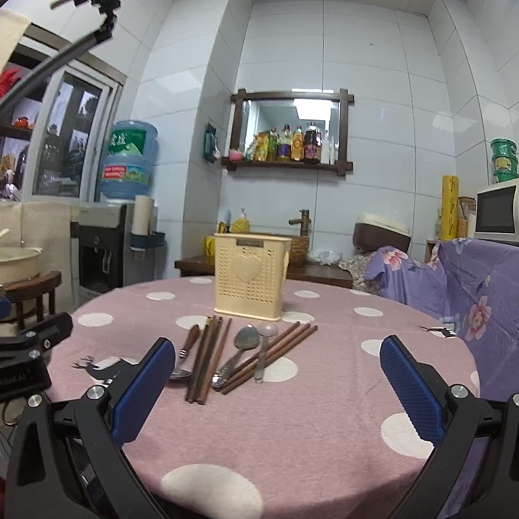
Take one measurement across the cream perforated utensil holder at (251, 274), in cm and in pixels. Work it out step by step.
Real size ≈ 13.7 cm
Edge pixels: (214, 271), (284, 280)
Size in pixels = √((284 − 214)² + (280 − 271)²) = 71 px
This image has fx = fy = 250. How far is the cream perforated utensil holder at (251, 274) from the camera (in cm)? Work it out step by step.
Distance from the camera = focal length × real size / size in pixels = 250 × 13.7 / 71 = 48.2 cm
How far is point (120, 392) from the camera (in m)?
0.065
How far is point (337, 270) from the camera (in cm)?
117.3
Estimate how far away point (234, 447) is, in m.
0.161
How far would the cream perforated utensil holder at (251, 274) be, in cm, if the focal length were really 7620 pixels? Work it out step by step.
Distance from the camera = focal length × real size / size in pixels = 7620 × 13.7 / 71 = 1470.3 cm
